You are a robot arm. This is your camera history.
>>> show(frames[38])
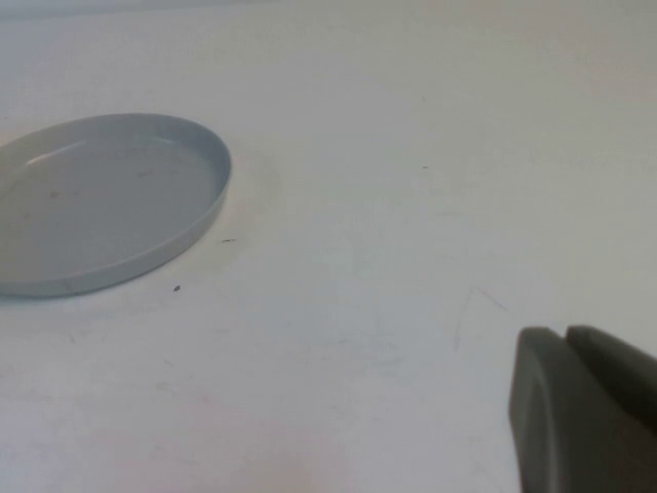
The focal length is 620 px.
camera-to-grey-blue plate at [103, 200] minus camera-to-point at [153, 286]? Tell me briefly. About 6.1 centimeters further away.
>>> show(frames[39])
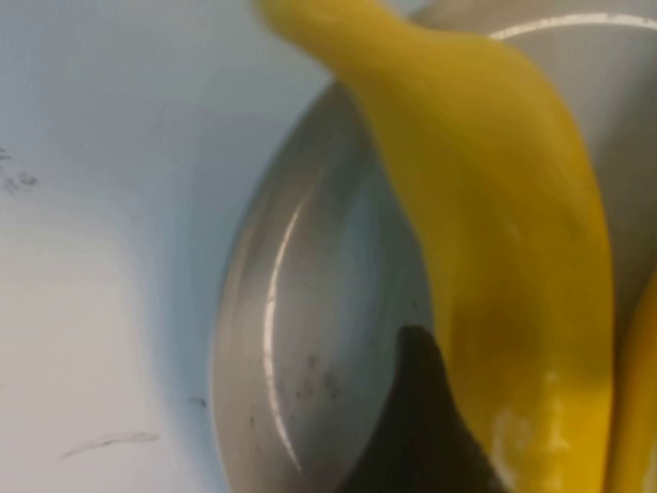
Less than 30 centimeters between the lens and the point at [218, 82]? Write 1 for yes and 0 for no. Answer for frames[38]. 0
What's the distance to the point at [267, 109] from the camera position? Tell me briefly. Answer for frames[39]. Around 14.9 centimeters.
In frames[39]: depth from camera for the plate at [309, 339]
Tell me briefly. Close to 16.1 centimeters.
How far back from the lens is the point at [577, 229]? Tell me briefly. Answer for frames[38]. Looks like 35.7 centimeters.
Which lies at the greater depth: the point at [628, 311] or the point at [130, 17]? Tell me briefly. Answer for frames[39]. The point at [628, 311].
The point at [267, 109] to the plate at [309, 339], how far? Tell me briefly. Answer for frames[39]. Looks like 5.9 centimeters.
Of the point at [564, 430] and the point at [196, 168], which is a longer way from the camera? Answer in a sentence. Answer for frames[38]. That's the point at [196, 168].
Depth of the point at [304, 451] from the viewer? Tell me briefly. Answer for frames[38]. About 25.4 centimeters from the camera.
